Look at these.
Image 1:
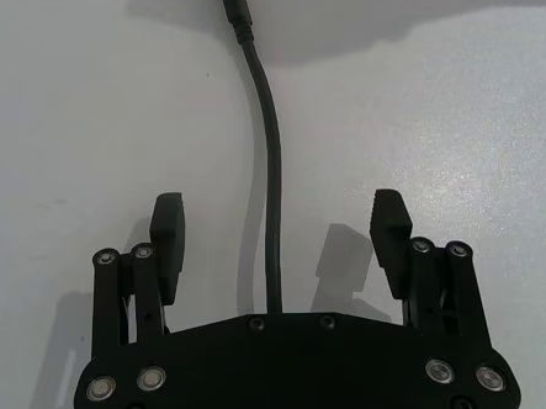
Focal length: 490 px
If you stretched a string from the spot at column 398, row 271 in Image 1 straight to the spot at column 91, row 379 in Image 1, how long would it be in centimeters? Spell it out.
nine centimetres
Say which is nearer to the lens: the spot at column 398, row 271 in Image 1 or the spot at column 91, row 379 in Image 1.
the spot at column 91, row 379 in Image 1
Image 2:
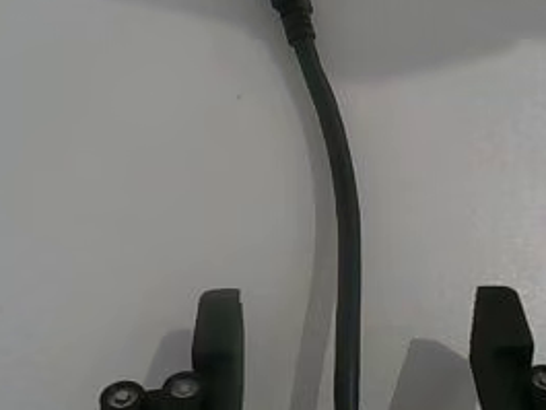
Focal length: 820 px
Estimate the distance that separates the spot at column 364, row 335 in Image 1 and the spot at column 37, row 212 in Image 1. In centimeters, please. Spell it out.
fourteen centimetres
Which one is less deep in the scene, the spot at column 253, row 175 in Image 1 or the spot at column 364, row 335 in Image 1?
the spot at column 364, row 335 in Image 1
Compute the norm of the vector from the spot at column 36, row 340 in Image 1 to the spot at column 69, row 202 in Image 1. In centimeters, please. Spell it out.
five centimetres
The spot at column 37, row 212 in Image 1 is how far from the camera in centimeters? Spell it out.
nineteen centimetres
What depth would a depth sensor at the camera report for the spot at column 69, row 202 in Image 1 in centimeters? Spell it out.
twenty centimetres
